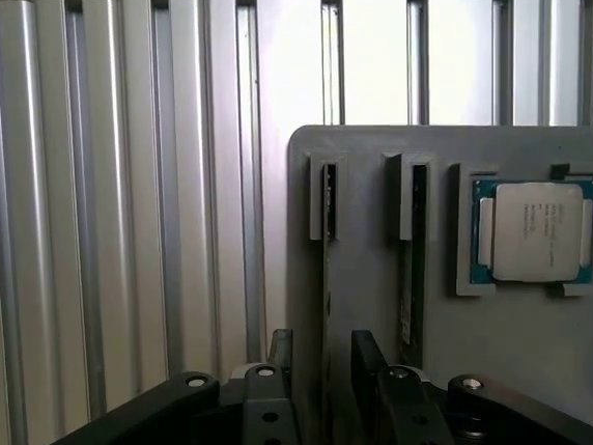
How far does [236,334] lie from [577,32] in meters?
0.217

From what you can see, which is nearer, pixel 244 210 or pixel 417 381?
pixel 417 381

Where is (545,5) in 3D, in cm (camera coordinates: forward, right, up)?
(19.3, 11.8, 10.2)

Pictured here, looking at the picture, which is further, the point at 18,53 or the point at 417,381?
the point at 18,53

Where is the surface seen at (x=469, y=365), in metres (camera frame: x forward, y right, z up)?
(0.191, 0.081, -0.067)

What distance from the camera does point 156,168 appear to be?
0.638 ft

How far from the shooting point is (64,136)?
19.3 centimetres

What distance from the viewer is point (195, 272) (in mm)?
197

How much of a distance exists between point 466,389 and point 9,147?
217mm

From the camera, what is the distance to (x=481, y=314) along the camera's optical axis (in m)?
0.190

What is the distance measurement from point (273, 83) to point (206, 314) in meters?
0.115

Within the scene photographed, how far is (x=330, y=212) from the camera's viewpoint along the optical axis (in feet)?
0.558

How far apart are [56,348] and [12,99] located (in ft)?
0.402

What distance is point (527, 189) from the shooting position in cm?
17.4

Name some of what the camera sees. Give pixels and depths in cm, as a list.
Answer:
- ram (330, 205): 16.9 cm
- cpu (535, 231): 17.4 cm
- slatted counter (115, 200): 19.5 cm
- grey holder (373, 159): 18.7 cm

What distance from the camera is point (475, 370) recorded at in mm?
191

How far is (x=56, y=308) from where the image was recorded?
0.197m

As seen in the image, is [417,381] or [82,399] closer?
[417,381]
